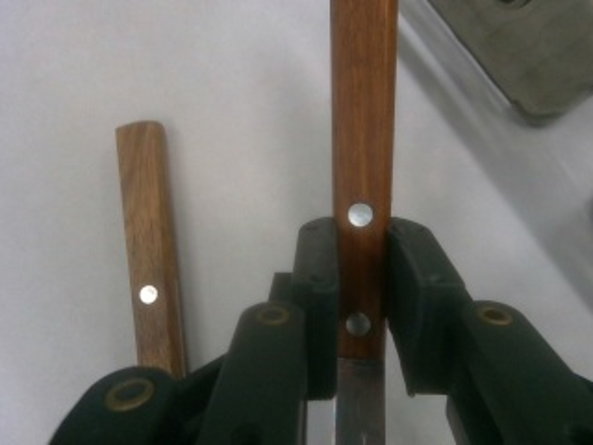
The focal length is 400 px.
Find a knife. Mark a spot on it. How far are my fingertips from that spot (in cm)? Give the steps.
Where the fingertips would meet: pixel (357, 246), depth ≈ 11.2 cm
Knife: pixel (362, 119), depth ≈ 8.1 cm
Ahead = object depth - fingertip depth = 8.1 - 11.2 = -3.1 cm
Right of the fingertips ≈ -0.1 cm
Down from the fingertips ≈ -2.7 cm
Total distance = √(ahead² + right² + down²) = √((-3.1)² + (-0.1)² + (-2.7)²) = 4.1 cm
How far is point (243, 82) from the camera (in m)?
0.155
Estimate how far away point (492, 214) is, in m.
0.148
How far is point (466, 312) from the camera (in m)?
0.069
